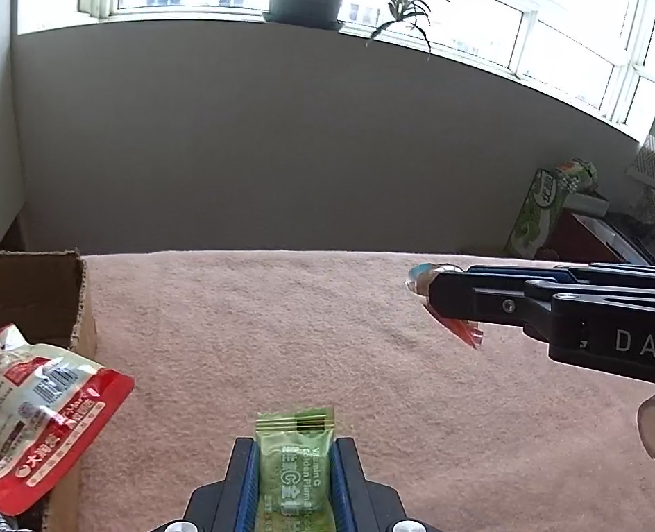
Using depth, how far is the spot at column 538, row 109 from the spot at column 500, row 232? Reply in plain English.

Somewhere around 0.334 meters.

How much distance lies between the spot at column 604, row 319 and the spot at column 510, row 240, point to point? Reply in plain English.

It comes to 1.054 meters.

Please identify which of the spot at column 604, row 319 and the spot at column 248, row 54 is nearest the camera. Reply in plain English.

It looks like the spot at column 604, row 319 is nearer.

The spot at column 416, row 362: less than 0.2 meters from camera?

no

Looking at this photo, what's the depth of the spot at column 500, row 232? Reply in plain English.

I'd estimate 1.037 meters.

